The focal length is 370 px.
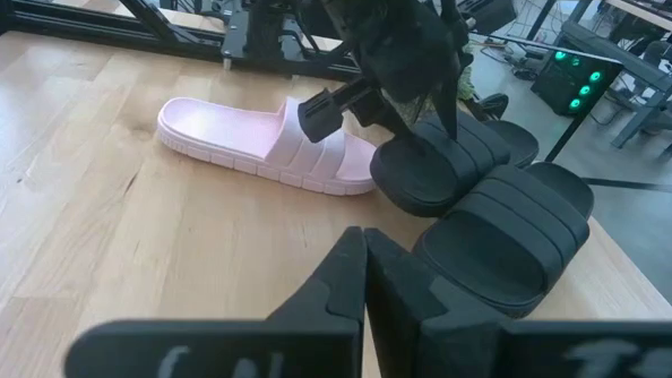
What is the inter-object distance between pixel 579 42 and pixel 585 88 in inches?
18.00

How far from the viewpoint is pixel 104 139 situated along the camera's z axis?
1.271 feet

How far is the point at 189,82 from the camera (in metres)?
0.512

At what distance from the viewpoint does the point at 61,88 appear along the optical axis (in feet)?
1.434

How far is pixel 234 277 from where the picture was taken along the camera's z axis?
302mm

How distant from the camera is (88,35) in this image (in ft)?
1.757

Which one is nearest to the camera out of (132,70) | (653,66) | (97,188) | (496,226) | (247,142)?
(496,226)

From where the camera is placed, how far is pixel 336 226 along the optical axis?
36.9 cm

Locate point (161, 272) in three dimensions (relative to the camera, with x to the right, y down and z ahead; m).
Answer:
(-0.140, 0.066, 0.291)

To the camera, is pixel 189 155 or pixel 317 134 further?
pixel 189 155

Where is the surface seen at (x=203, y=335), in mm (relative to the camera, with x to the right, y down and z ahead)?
(-12, 13, 33)

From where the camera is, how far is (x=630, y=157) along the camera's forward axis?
2.780m

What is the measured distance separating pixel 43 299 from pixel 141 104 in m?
0.267

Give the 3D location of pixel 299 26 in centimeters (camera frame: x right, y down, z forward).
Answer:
(-5.9, -26.0, 58.5)

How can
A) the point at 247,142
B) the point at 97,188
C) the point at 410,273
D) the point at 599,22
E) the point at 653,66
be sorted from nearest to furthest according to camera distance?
the point at 410,273 < the point at 97,188 < the point at 247,142 < the point at 653,66 < the point at 599,22

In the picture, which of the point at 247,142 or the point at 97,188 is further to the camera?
the point at 247,142

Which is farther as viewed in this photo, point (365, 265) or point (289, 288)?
point (289, 288)

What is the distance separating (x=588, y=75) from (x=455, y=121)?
10.771ft

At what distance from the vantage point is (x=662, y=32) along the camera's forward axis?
9.011 ft

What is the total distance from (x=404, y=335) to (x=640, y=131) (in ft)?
13.396

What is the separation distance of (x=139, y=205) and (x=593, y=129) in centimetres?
358.5

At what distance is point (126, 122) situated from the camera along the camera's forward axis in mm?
416

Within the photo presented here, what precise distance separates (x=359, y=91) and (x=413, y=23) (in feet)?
0.233
